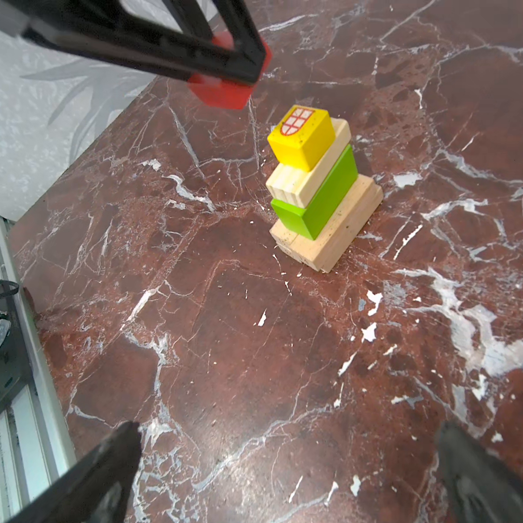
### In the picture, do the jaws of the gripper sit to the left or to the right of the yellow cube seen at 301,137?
left

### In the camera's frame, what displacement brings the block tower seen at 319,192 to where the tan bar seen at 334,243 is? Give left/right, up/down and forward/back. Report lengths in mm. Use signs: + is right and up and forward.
(+14, -30, +24)

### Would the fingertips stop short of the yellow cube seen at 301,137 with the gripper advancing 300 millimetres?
no

